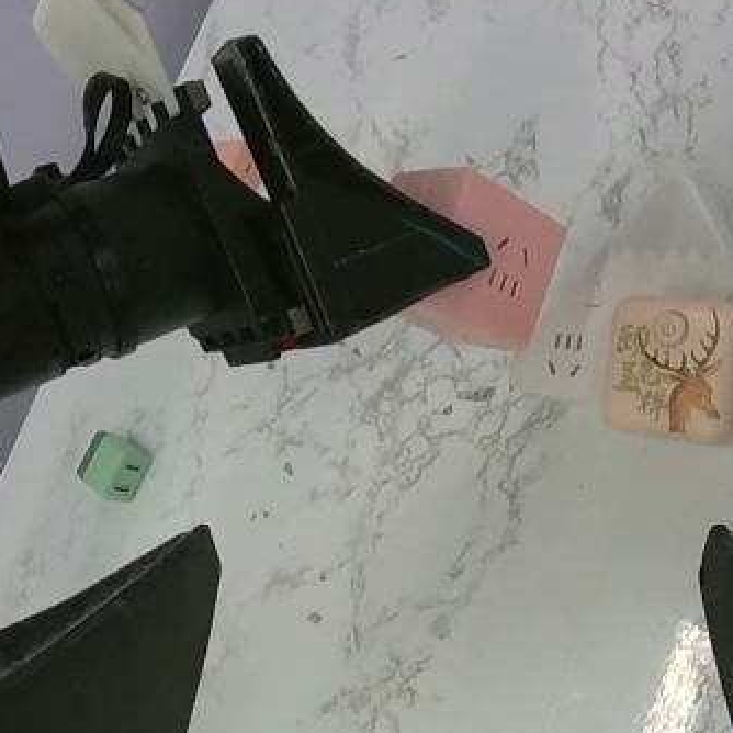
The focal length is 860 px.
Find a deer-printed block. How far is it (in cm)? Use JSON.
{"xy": [694, 365], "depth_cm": 33.4}
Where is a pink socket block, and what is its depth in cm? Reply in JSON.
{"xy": [494, 308], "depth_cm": 35.6}
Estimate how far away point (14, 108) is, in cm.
75.9
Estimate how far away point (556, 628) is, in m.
0.434
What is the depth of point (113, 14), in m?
0.268
